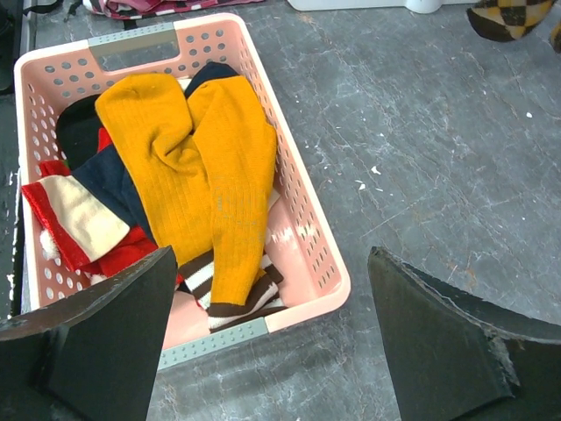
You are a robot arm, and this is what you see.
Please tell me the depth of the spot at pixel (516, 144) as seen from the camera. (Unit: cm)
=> 42.1
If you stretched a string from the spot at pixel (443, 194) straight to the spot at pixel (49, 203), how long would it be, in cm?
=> 36.2
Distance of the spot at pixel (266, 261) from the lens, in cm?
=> 33.7
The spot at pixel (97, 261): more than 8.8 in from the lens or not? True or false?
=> True
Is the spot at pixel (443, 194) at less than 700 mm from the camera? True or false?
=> True
